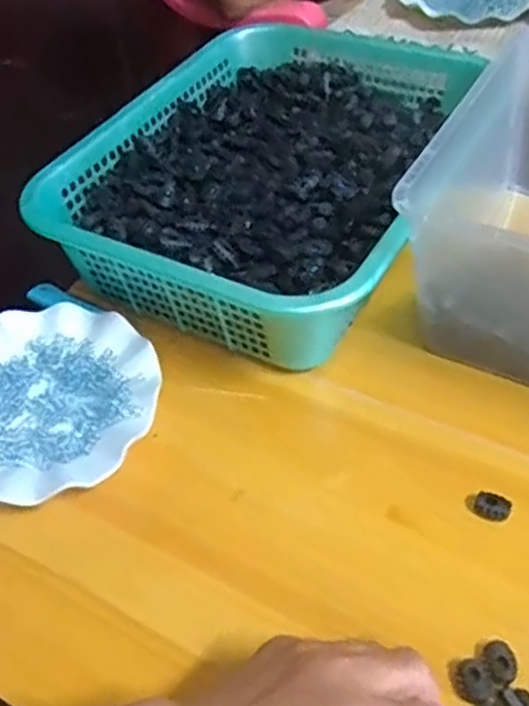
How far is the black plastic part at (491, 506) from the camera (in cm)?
48.6
